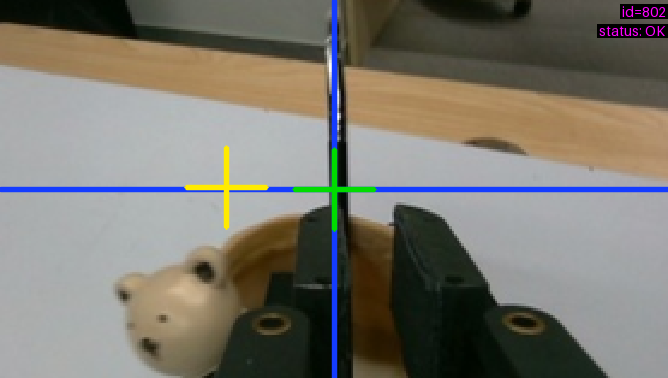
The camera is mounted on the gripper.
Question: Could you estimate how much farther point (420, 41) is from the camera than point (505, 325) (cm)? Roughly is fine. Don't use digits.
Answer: one hundred fifty-six centimetres

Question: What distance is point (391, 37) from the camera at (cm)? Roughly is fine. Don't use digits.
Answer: one hundred sixty-seven centimetres

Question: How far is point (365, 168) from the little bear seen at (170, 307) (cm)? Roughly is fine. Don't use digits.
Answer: nineteen centimetres

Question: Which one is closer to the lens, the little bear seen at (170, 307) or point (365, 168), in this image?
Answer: the little bear seen at (170, 307)

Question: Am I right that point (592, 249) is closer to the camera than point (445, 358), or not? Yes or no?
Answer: no

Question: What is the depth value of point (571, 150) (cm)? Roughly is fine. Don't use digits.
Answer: thirty-one centimetres

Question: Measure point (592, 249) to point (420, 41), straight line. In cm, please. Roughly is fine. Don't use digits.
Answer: one hundred fifty centimetres

